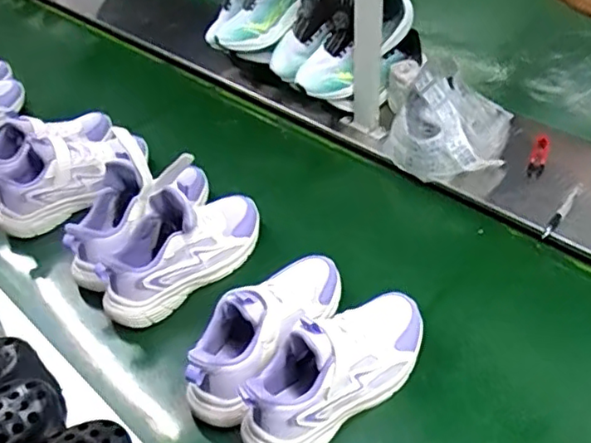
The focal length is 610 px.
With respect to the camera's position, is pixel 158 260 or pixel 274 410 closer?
pixel 274 410

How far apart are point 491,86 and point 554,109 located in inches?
9.68

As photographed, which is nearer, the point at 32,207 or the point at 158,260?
the point at 158,260

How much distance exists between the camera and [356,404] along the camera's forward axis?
0.666 m

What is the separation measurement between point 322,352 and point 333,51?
554mm

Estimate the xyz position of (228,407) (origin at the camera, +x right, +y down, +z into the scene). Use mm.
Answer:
(-73, 203, 664)

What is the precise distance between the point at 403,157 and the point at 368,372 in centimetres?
38.8

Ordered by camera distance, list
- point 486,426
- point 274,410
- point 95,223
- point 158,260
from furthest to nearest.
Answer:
point 95,223 → point 158,260 → point 486,426 → point 274,410

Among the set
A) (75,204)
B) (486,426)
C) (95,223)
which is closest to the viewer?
(486,426)

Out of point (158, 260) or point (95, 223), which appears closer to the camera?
point (158, 260)

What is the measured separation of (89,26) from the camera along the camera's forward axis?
1561mm

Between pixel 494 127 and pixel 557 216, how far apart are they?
186 mm

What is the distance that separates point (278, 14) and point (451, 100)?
336 millimetres

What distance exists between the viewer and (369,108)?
102.4 centimetres

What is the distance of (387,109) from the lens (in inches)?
43.08

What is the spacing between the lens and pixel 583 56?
2.374 m

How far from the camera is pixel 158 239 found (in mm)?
800

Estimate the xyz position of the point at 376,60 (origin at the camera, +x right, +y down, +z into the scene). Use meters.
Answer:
(0.128, -0.256, 0.965)

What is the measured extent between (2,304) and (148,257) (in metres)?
0.188

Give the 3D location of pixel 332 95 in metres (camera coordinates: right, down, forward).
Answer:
(0.061, -0.207, 1.006)

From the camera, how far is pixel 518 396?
69.2 cm

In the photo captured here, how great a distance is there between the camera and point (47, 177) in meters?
0.914

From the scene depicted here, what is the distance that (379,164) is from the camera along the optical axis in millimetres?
1038
